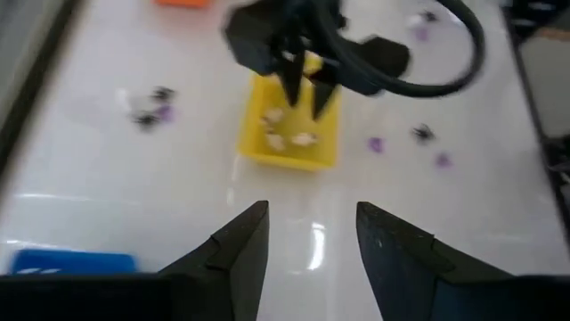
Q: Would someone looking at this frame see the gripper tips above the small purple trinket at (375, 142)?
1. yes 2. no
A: 2. no
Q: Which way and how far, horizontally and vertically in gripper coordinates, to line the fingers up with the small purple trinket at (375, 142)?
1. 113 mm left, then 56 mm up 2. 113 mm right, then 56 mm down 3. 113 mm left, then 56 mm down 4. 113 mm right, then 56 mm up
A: 2. 113 mm right, then 56 mm down
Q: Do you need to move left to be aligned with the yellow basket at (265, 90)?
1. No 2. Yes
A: 2. Yes
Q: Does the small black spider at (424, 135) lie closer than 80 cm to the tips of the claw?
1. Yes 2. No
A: 1. Yes
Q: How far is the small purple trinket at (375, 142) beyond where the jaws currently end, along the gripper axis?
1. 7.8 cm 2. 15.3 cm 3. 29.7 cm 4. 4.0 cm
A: 3. 29.7 cm
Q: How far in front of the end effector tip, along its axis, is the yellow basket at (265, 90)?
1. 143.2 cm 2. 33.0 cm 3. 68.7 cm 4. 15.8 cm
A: 2. 33.0 cm
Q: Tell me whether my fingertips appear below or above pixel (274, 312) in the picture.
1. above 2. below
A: 1. above
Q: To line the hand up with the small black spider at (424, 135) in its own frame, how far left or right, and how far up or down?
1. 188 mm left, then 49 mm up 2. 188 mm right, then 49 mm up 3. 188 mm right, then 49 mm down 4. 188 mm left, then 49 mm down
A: 3. 188 mm right, then 49 mm down
